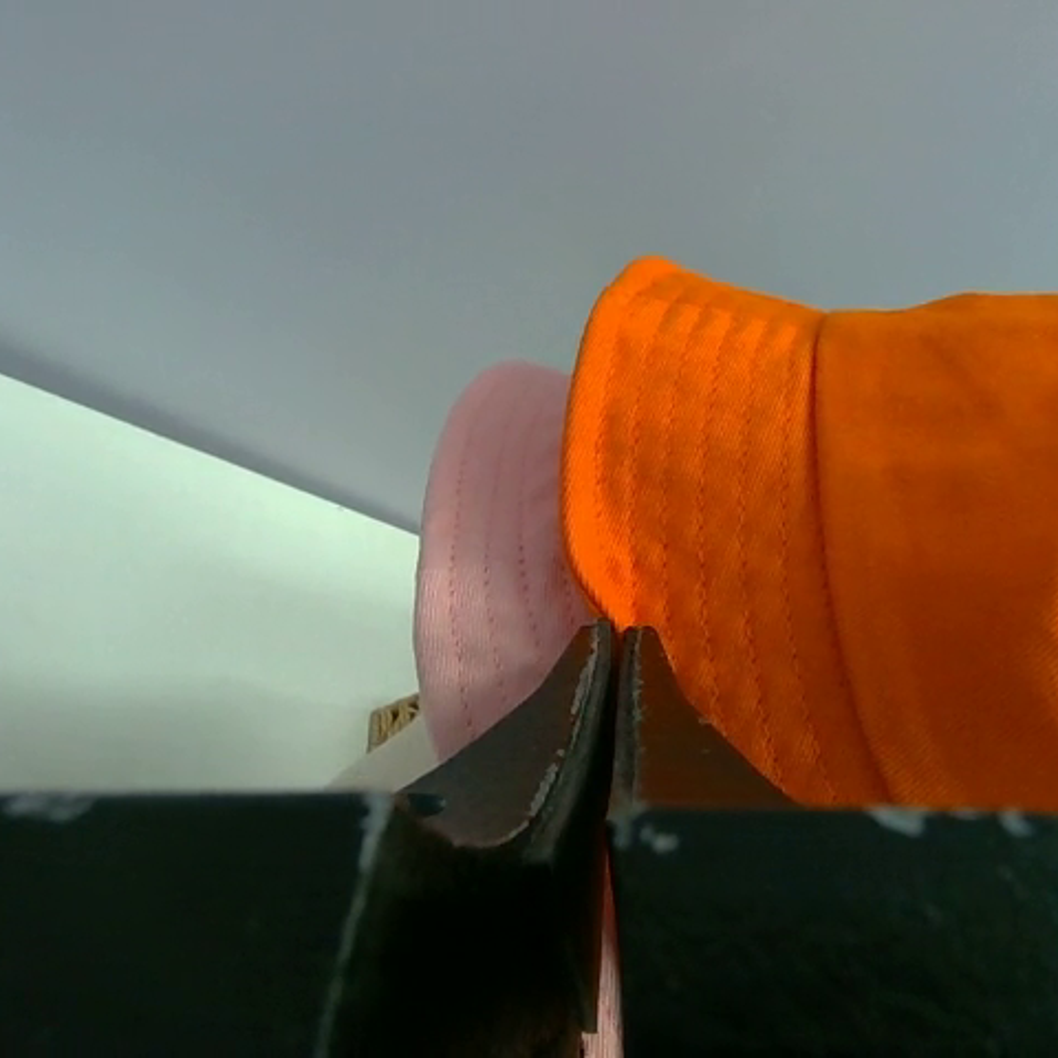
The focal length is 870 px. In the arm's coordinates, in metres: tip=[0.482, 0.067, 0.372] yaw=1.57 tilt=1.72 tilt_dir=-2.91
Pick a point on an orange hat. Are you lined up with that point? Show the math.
Orange hat: pixel (959, 552)
Where the gripper would land if lowered straight down: (625, 638)
Offset right in the picture ~ 0.011 m
Offset up in the picture ~ -0.003 m
Picture right, in the arm's axes = (cos(yaw), sin(yaw)) = (cos(1.57), sin(1.57)) = (0.001, 1.000)
Picture up, in the arm's axes = (-sin(yaw), cos(yaw)) = (-1.000, 0.001)
Move = offset right * picture right + offset up * picture up = 0.011 * (0.001, 1.000) + (-0.003) * (-1.000, 0.001) = (0.003, 0.011) m
Goal = tip + move = (0.482, 0.067) + (0.003, 0.011) = (0.485, 0.078) m
Length of the move = sqrt(0.003**2 + 0.011**2) = 0.011 m
Lined up (within 0.02 m)? 0.011 < 0.02, so yes
